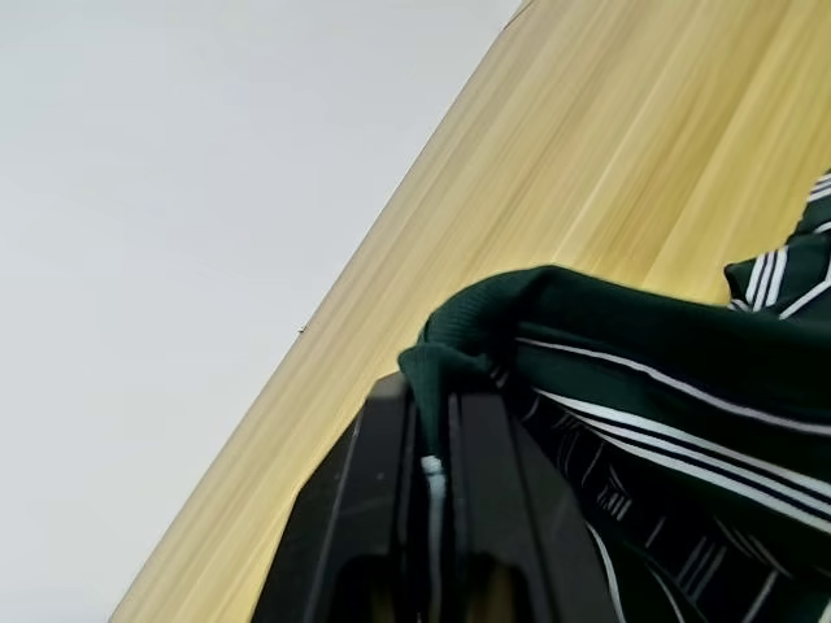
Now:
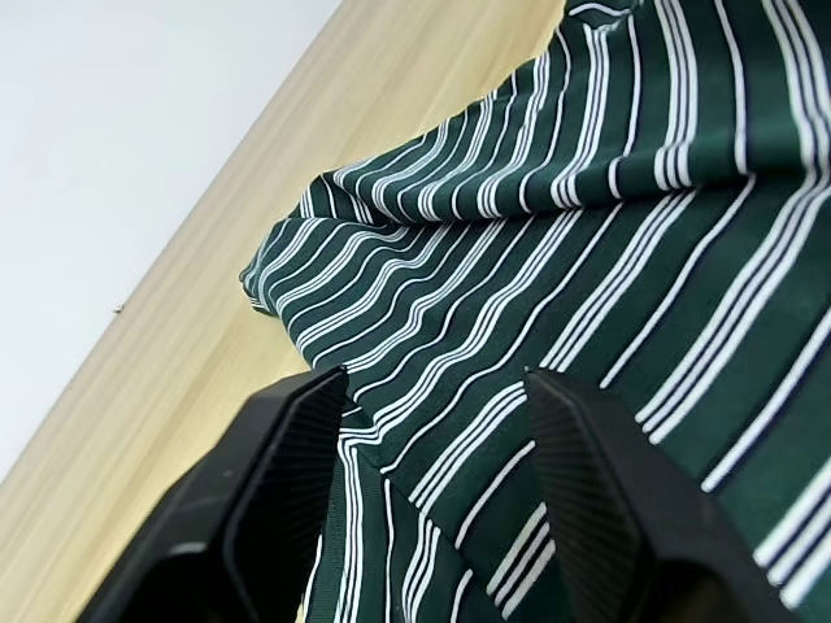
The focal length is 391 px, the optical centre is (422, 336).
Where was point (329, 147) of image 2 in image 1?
[492, 191]
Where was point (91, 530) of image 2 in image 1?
hidden
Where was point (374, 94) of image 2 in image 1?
[538, 138]
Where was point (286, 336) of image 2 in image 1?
hidden
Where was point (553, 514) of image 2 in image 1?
on the gripper
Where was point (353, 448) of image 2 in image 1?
hidden
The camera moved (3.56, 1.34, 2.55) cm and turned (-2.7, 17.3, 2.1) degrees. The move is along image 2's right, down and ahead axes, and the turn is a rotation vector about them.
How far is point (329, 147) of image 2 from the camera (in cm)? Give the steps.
In image 1: (492, 191)
Lens distortion: small
Corrected for the turn = (492, 191) rotated by (2.7, -17.3, -2.1) degrees = (367, 170)
Disparity in x = 367 - 329 = 38 px
Pixels from centre = 367 - 422 = -55 px
Depth = (focal length · move right - pixels from centre · move ahead) / disparity = (391 · 3.56 - (-55) · 2.55) / 38 = (1391.96 - (-140.25)) / 38 = 1532.21 / 38 = 40.3 cm
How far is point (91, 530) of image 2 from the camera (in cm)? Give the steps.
In image 1: hidden, so can't triangulate
Depth ≈ 28.8 cm
